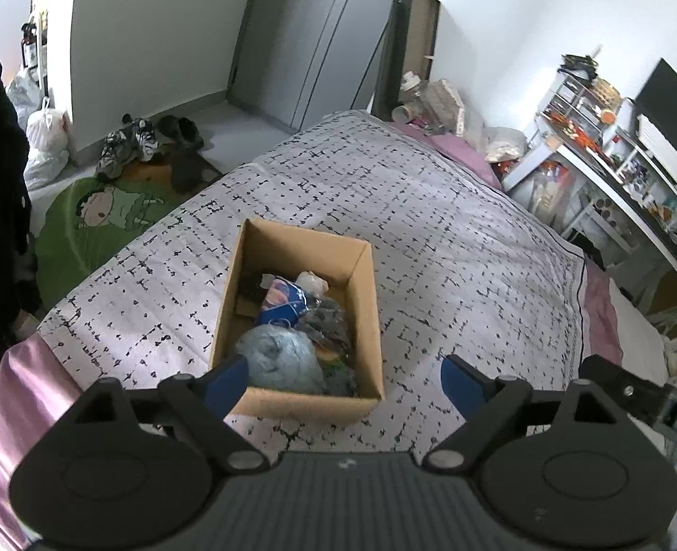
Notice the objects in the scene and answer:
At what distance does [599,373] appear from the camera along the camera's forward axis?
0.139 meters

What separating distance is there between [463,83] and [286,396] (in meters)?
1.284

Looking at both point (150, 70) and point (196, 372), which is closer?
point (196, 372)

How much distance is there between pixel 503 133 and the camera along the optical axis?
97.6cm

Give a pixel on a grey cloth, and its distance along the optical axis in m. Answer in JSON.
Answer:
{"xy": [329, 322], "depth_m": 0.352}

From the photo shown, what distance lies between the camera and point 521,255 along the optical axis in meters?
0.654

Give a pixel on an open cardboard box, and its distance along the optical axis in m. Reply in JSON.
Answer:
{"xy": [367, 320], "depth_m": 0.358}

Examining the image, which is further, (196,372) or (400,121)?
(400,121)

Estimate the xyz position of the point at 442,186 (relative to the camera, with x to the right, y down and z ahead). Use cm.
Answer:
(23.3, -20.2, 73.1)

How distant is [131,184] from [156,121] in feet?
1.353

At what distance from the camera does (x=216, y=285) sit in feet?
1.341

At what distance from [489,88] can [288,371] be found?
124.5cm

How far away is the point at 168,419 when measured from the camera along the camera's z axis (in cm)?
7.8

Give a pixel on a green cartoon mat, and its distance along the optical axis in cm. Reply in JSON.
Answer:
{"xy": [106, 219], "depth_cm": 91.3}

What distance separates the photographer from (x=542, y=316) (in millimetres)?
554

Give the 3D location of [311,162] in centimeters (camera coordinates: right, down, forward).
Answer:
(-5.3, -21.4, 62.7)

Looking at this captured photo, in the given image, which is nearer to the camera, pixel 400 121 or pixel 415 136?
pixel 415 136

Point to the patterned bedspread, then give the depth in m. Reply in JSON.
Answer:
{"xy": [465, 256], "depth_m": 0.583}

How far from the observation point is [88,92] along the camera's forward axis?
85.5 cm

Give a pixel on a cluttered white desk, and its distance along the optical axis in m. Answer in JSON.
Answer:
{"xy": [617, 168], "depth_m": 0.806}

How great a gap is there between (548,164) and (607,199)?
260 mm

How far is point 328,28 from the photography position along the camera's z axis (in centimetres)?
117.5
